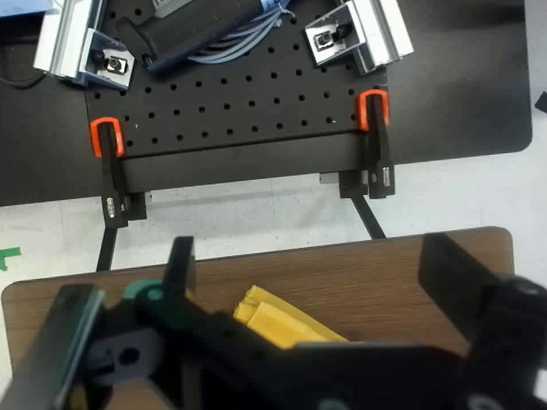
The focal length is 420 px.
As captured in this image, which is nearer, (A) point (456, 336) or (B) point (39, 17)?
(B) point (39, 17)

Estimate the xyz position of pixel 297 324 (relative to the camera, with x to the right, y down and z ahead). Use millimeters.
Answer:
(29, 144, 507)

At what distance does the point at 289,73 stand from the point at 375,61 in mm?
98

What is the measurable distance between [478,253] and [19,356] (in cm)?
57.8

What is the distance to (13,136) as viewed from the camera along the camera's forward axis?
0.48 m

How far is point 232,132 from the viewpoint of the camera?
0.51m

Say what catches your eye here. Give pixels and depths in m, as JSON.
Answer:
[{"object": "black bench", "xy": [454, 108], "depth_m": 0.540}]

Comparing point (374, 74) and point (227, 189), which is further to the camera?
point (227, 189)

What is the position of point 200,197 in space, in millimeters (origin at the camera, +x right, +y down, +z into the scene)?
(-209, -22, 1178)

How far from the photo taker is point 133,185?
0.50 metres

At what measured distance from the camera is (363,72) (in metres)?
0.50

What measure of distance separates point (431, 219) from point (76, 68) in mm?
1102

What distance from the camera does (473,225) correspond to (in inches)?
51.42

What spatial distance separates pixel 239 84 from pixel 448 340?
415 mm

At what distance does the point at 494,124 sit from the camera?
548 millimetres

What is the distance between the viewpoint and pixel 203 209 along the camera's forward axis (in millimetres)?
1181

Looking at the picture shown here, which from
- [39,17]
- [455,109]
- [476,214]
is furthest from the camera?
[476,214]

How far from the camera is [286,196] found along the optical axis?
1205mm
